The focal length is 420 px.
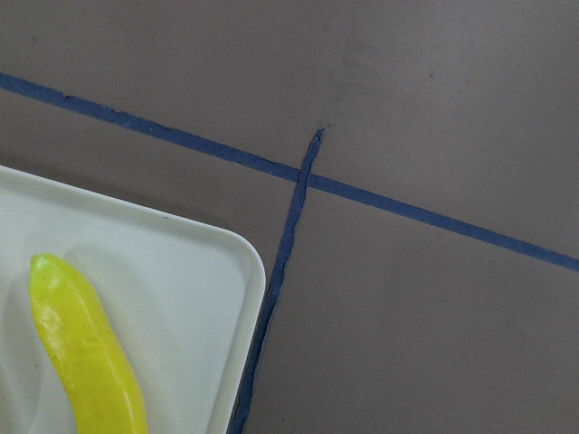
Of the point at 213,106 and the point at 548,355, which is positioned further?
the point at 548,355

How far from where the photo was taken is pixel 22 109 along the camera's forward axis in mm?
266

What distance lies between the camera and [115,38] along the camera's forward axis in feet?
0.927

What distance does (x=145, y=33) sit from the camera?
287 mm

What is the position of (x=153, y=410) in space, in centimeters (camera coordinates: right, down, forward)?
(-8.6, 12.0, 26.5)

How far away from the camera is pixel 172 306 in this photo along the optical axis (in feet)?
0.895

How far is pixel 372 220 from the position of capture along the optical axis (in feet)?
1.021

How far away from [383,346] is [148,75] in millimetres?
251

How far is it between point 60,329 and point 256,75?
206 mm

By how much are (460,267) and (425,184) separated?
0.225 feet

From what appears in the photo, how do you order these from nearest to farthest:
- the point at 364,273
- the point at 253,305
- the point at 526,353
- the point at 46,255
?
the point at 46,255 → the point at 253,305 → the point at 364,273 → the point at 526,353

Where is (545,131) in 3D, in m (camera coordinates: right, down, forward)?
(0.215, -0.074, 0.352)

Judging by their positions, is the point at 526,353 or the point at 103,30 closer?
the point at 103,30

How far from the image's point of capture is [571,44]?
367mm

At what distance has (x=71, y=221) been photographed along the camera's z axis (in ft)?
0.868

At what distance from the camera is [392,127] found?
12.65 inches

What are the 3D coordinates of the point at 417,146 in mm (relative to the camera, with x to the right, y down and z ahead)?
(98, -57, 324)

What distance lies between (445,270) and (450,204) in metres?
0.051

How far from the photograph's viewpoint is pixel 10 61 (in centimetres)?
26.7

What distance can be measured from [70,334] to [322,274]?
0.530 ft

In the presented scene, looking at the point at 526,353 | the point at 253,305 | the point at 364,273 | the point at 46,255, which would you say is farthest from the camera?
the point at 526,353

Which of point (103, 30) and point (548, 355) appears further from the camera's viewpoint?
point (548, 355)

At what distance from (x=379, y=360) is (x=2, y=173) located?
27.5 cm
